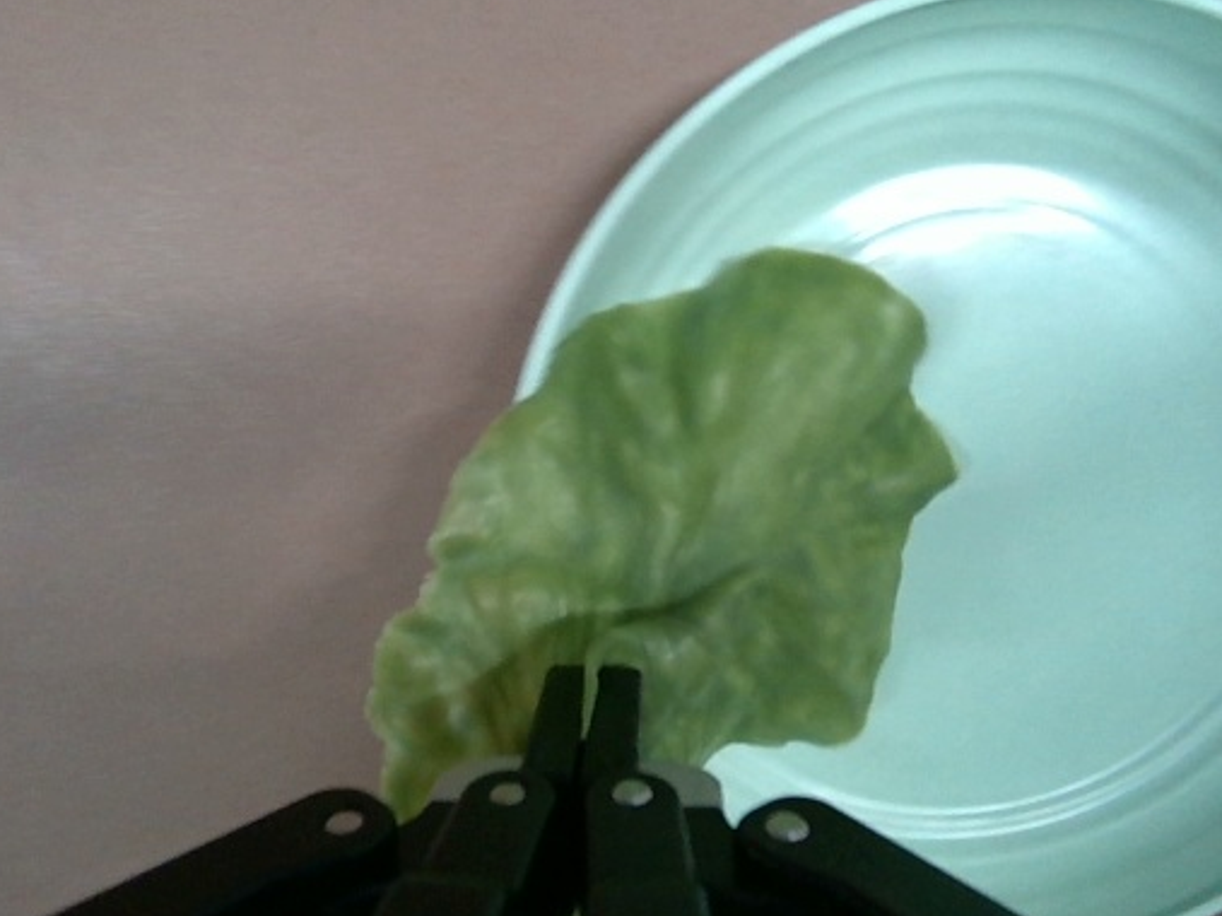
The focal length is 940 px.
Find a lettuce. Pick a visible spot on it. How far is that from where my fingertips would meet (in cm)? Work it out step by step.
Where the fingertips would meet: at (592, 749), depth ≈ 16.4 cm
Lettuce: at (688, 512), depth ≈ 16.5 cm
Forward = object depth - fingertip depth = 16.5 - 16.4 = 0.1 cm
Right of the fingertips ≈ 1.7 cm
Down from the fingertips ≈ -4.2 cm
Distance = √(forward² + right² + down²) = √(0.1² + 1.7² + (-4.2)²) = 4.5 cm
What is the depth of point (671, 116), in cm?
18.8
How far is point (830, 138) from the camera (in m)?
0.180
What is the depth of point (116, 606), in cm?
19.7
